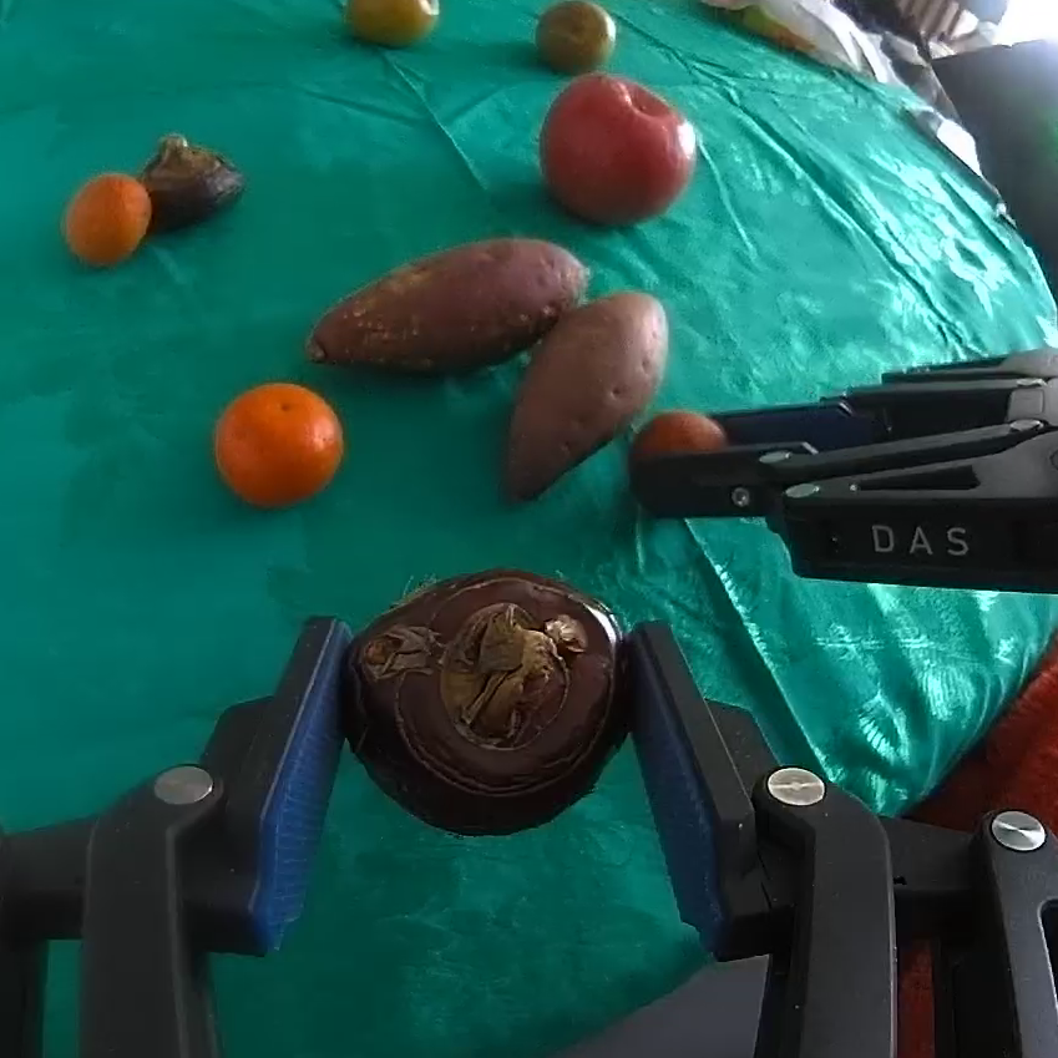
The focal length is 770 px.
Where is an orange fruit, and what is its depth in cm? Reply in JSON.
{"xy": [276, 434], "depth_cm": 19.0}
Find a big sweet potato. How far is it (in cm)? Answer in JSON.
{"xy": [455, 310], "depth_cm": 22.6}
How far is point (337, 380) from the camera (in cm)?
23.6
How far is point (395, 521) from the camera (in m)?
0.21
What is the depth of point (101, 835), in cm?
6.5
